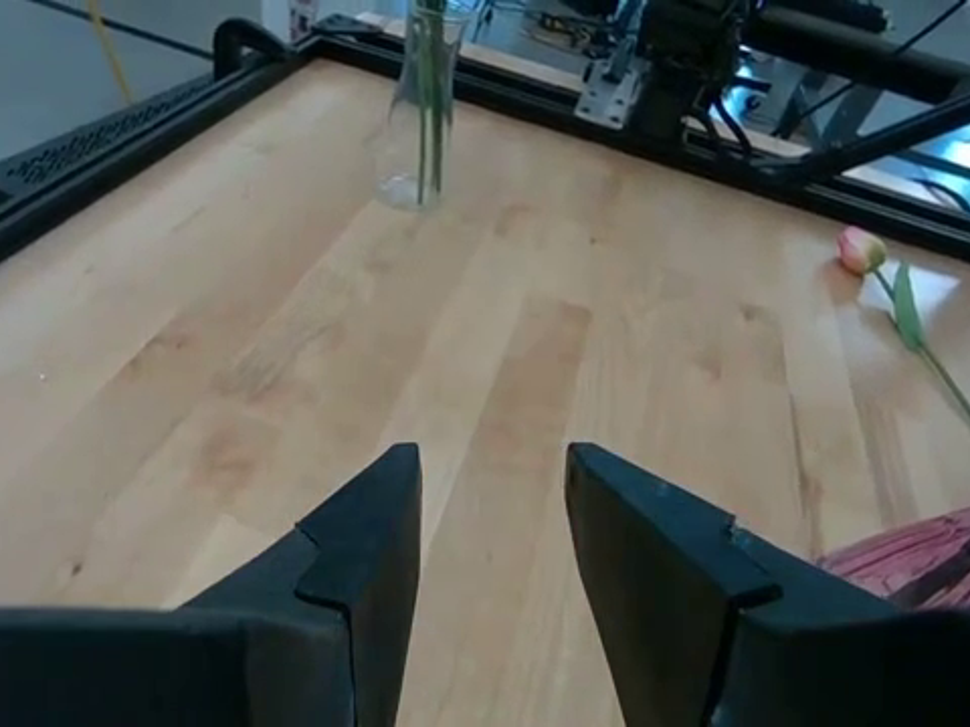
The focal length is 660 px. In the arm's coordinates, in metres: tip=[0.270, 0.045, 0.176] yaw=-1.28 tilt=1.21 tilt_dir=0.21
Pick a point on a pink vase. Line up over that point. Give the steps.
Pink vase: at (960, 558)
Spot straight below the gripper: below the picture
Gap right in the picture: about 0.204 m
Gap up in the picture: about 0.064 m
Picture right, in the arm's axes = (cos(yaw), sin(yaw)) = (cos(-1.28), sin(-1.28)) = (0.287, -0.958)
Picture up, in the arm's axes = (-sin(yaw), cos(yaw)) = (0.958, 0.287)
Move = gap right * picture right + gap up * picture up = 0.204 * (0.287, -0.958) + 0.064 * (0.958, 0.287) = (0.120, -0.177) m
Goal = tip + move = (0.270, 0.045) + (0.120, -0.177) = (0.390, -0.132) m
Distance to move = sqrt(0.120^2 + (-0.177)^2) = 0.214 m
Already lined up (within 0.02 m)? 0.214 >= 0.02, so no
